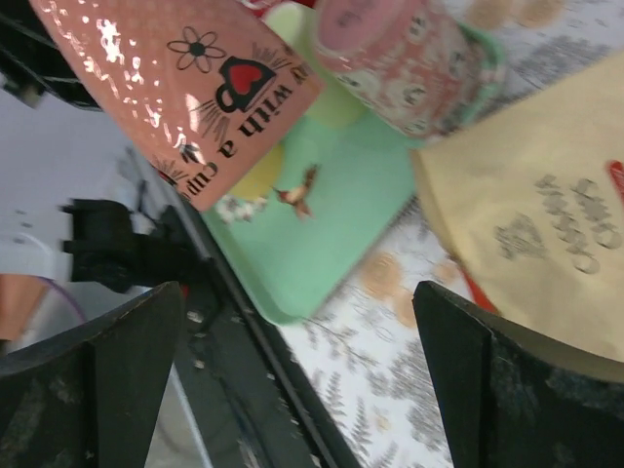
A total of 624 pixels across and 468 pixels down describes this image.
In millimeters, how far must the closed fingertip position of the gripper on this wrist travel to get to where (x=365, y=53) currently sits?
184

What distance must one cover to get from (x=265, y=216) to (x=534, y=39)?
28.9cm

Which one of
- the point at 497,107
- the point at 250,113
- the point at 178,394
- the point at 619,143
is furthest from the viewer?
the point at 178,394

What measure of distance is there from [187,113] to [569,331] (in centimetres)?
24.6

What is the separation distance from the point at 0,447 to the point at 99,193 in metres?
0.788

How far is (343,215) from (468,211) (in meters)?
0.127

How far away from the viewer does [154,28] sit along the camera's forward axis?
0.431ft

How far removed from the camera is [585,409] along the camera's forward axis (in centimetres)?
6.1

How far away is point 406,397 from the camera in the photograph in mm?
321

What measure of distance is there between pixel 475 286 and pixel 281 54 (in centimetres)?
20.9

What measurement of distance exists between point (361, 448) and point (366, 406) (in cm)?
3.3

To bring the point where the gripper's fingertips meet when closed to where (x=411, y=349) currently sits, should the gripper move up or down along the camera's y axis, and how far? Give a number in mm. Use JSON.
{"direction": "down", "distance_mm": 69}

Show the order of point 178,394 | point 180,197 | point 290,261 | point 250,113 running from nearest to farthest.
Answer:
1. point 250,113
2. point 290,261
3. point 178,394
4. point 180,197

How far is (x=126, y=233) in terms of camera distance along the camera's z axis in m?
0.444

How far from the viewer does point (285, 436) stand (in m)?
0.380

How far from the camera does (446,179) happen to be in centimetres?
31.2

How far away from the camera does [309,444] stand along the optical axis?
1.195 ft

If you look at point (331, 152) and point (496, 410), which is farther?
point (331, 152)

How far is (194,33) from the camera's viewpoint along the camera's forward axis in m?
0.133

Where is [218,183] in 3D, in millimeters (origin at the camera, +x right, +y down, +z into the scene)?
(-33, -18, 148)

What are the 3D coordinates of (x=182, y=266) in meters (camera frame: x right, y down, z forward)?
(-0.158, 0.040, 0.511)

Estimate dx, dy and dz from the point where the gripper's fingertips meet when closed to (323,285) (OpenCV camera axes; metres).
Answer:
(0.015, 0.027, 0.241)

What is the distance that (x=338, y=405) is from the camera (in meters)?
0.355

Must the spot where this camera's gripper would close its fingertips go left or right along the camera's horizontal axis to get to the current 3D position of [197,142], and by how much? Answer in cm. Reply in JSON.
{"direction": "left", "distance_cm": 3.3}

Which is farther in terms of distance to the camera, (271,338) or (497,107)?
(271,338)

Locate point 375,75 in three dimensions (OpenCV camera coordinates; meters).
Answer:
(0.042, -0.105, 0.282)

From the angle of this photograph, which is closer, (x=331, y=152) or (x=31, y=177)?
(x=331, y=152)
